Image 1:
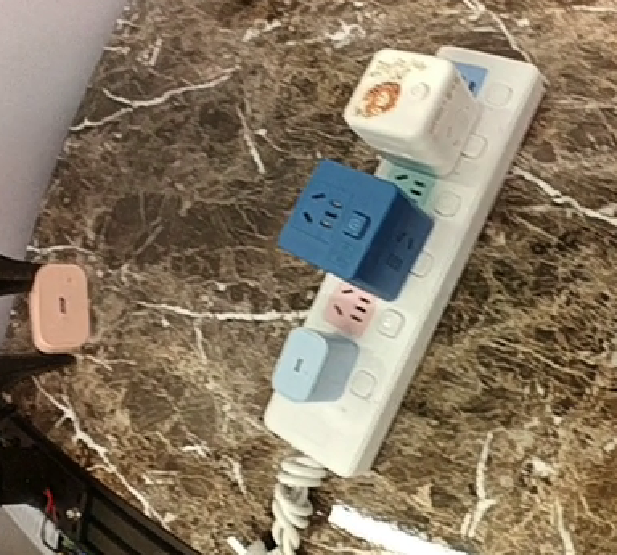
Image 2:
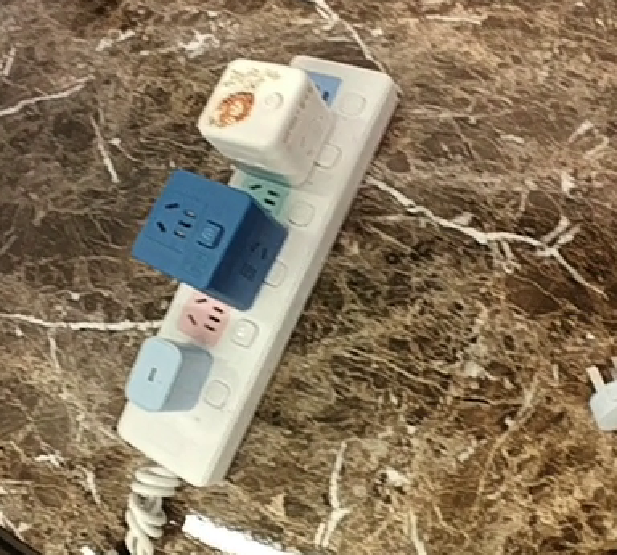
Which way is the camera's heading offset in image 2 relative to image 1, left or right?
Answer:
right
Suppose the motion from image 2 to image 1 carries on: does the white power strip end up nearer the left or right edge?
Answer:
right
